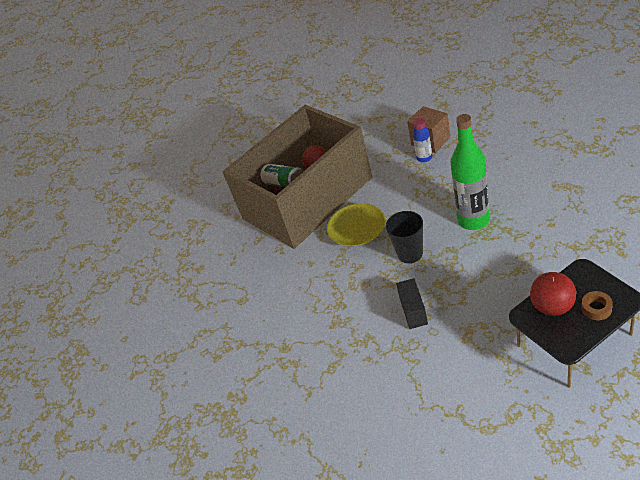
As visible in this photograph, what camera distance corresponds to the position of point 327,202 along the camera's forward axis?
1.781 m

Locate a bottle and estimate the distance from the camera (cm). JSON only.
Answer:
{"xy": [469, 179], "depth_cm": 155.6}

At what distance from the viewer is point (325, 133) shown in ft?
6.151

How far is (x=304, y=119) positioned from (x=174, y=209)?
0.440m

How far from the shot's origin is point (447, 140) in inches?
75.16

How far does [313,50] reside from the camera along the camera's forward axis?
2.375m

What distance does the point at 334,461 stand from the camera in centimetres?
135.1

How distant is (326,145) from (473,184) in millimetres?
490

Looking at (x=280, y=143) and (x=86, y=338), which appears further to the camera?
(x=280, y=143)

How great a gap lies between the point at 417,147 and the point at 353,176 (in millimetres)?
186

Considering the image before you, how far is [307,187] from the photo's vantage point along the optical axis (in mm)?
1703

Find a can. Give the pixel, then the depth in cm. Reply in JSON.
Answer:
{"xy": [279, 174], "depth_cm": 174.3}

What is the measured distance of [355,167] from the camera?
1807 mm

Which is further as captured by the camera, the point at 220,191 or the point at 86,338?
the point at 220,191

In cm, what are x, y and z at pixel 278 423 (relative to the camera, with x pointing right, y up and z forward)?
(-8.4, -37.0, 143.4)

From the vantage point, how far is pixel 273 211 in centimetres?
169.5

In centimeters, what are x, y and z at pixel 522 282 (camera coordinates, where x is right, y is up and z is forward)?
(43.8, -9.2, 153.7)

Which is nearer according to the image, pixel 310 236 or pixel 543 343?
pixel 543 343

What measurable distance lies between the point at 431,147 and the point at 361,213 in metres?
0.280
